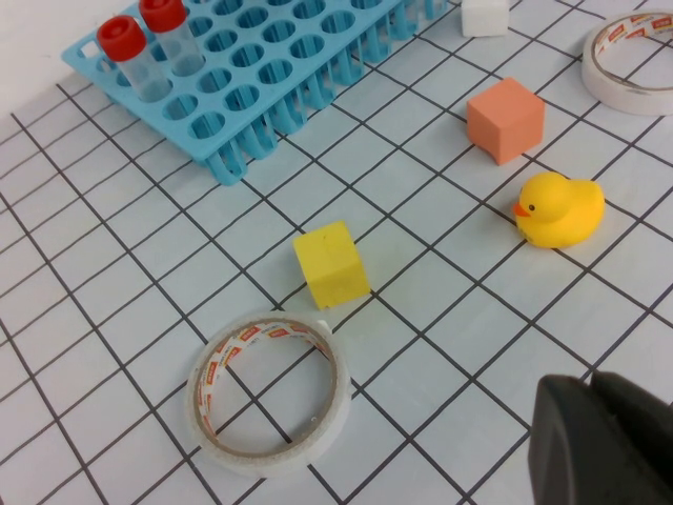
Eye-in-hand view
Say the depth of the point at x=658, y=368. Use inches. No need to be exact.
13 inches
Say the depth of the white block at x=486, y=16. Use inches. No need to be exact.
20 inches
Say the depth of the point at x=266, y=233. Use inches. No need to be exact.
17 inches
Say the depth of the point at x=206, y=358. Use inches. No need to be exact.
15 inches
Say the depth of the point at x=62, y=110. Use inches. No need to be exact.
22 inches
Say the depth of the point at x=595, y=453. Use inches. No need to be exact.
3 inches
